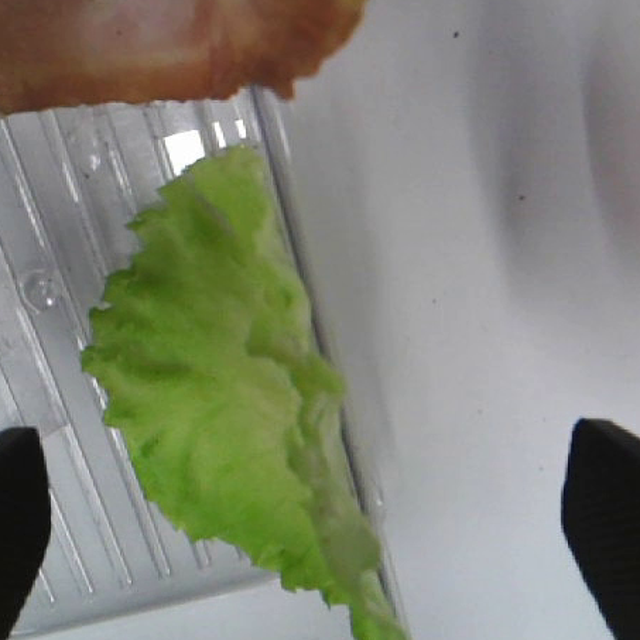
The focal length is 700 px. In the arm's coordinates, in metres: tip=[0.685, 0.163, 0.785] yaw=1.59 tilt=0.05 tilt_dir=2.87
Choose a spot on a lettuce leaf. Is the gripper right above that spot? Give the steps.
Lettuce leaf: at (232, 407)
Where the gripper would land: (298, 349)
Gap right in the image: about -0.016 m
Gap up in the image: about -0.011 m
Image right, in the arm's axes = (cos(yaw), sin(yaw)) = (cos(1.59), sin(1.59)) = (-0.019, 1.000)
Image up, in the arm's axes = (-sin(yaw), cos(yaw)) = (-1.000, -0.019)
Move = gap right * image right + gap up * image up = -0.016 * (-0.019, 1.000) + (-0.011) * (-1.000, -0.019) = (0.011, -0.016) m
Goal = tip + move = (0.685, 0.163) + (0.011, -0.016) = (0.696, 0.147) m
Distance to move = sqrt(0.011^2 + (-0.016)^2) = 0.019 m
Lined up (within 0.02 m)? 0.019 < 0.02, so yes
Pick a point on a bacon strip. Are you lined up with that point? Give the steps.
Bacon strip: at (153, 37)
Where the gripper would land: (298, 349)
Gap right in the image: about -0.031 m
Gap up in the image: about 0.072 m
Image right, in the arm's axes = (cos(yaw), sin(yaw)) = (cos(1.59), sin(1.59)) = (-0.019, 1.000)
Image up, in the arm's axes = (-sin(yaw), cos(yaw)) = (-1.000, -0.019)
Move = gap right * image right + gap up * image up = -0.031 * (-0.019, 1.000) + 0.072 * (-1.000, -0.019) = (-0.071, -0.032) m
Goal = tip + move = (0.685, 0.163) + (-0.071, -0.032) = (0.614, 0.131) m
Distance to move = sqrt((-0.071)^2 + (-0.032)^2) = 0.078 m
Lined up (within 0.02 m)? 0.078 >= 0.02, so no
